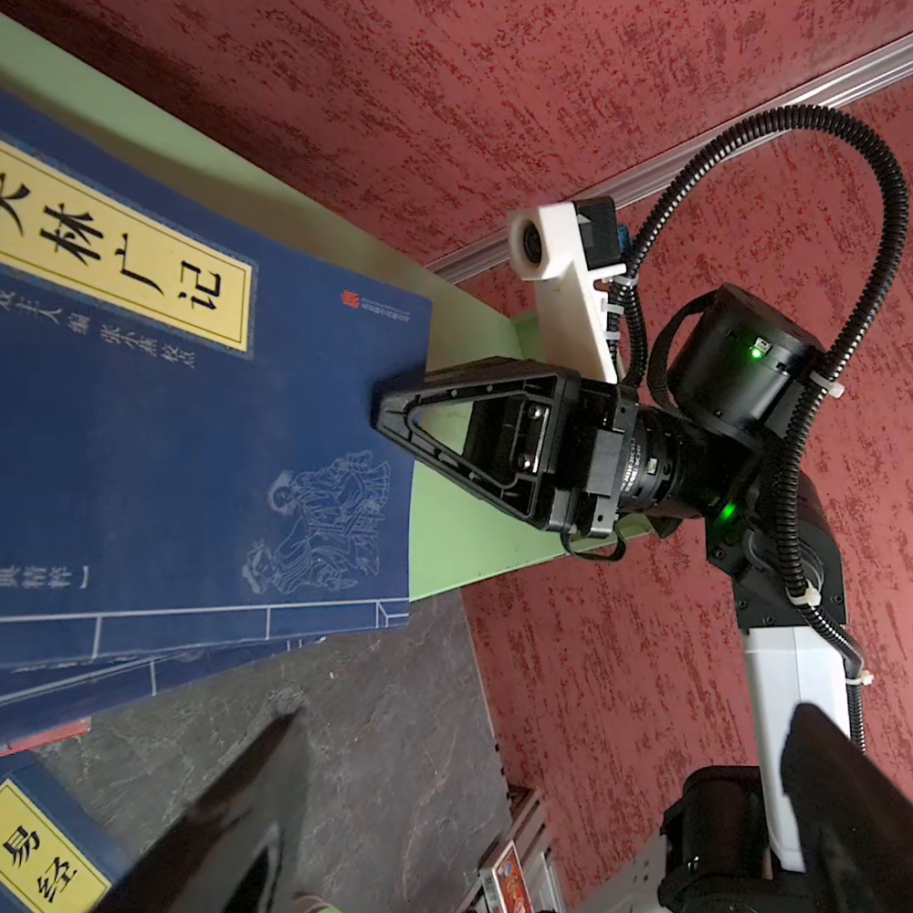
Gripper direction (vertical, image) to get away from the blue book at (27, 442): down.
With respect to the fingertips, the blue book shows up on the left side of the frame.
